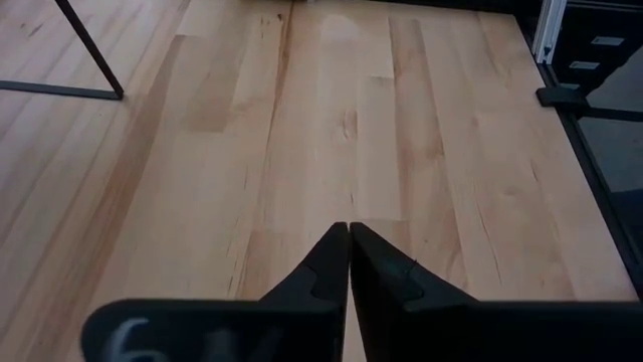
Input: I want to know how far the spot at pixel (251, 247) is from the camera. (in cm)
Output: ~27.3 centimeters
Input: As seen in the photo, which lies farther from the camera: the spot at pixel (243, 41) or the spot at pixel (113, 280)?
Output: the spot at pixel (243, 41)
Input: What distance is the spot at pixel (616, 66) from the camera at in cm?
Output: ~53.7 centimeters
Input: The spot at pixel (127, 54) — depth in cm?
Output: ~38.4 centimeters
